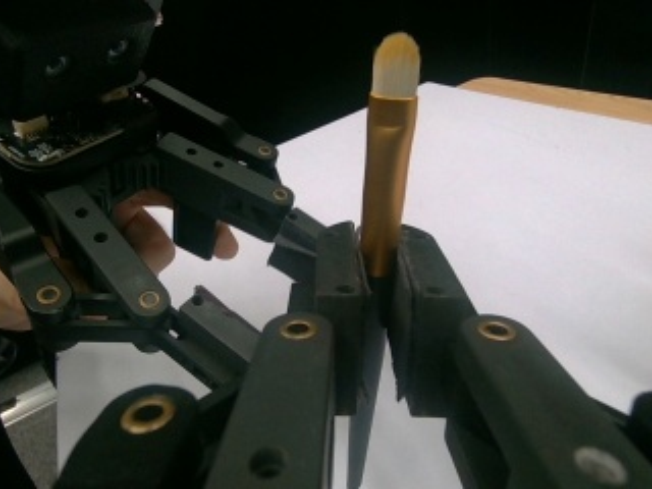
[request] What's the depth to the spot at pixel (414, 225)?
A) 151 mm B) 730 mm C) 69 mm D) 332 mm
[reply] D
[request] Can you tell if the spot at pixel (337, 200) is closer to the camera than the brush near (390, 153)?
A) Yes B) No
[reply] B
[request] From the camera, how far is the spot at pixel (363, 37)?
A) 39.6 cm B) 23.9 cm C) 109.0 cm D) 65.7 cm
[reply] C
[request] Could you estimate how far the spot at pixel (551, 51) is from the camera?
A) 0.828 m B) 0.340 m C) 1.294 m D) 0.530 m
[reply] C
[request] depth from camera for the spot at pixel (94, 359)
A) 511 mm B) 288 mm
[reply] B
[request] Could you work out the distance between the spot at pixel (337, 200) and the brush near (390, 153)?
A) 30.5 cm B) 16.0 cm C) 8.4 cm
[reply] A
